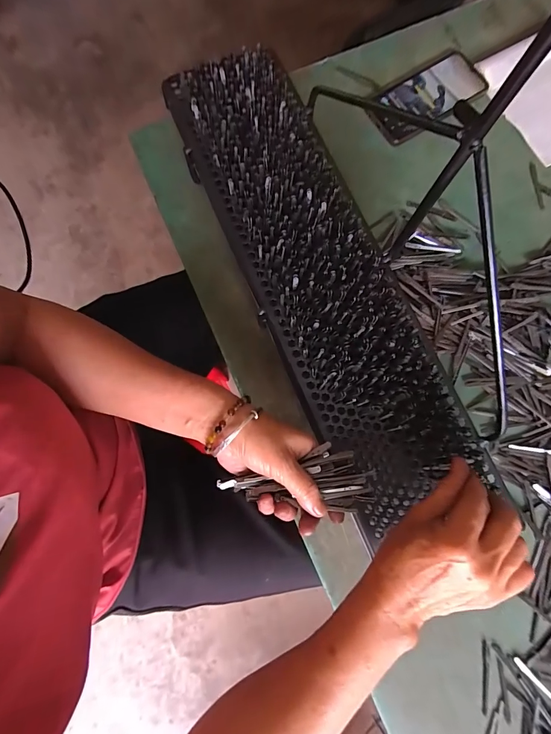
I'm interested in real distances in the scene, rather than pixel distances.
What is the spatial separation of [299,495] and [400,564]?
8.8 centimetres

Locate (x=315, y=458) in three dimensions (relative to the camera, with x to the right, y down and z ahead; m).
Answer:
(0.036, 0.082, 0.320)

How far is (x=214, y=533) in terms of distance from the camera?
0.440 meters

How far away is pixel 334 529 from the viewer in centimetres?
39.9

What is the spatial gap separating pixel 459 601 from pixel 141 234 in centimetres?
116.0

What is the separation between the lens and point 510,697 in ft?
1.209

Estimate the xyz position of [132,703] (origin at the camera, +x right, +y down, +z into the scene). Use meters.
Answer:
(-0.353, 0.833, 0.886)

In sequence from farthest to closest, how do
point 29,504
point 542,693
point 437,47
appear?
1. point 437,47
2. point 542,693
3. point 29,504

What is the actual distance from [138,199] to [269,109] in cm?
92.4

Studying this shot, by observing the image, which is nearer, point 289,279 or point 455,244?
point 289,279

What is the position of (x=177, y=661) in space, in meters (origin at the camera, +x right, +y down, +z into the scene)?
(-0.250, 0.751, 0.913)

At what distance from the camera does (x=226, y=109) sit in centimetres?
39.7

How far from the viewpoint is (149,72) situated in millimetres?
1235

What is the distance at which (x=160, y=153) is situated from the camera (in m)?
0.486

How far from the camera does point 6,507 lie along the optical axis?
220mm

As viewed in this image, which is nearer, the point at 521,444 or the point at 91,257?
the point at 521,444

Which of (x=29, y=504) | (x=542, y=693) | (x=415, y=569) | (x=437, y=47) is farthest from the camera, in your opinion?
(x=437, y=47)

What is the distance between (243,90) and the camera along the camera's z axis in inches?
15.70

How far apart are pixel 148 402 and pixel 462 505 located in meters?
0.265

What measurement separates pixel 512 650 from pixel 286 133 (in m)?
0.602

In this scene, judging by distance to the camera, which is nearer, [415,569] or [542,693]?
[415,569]

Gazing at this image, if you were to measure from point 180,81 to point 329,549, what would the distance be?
55.8 cm

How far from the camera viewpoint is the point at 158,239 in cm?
109.7
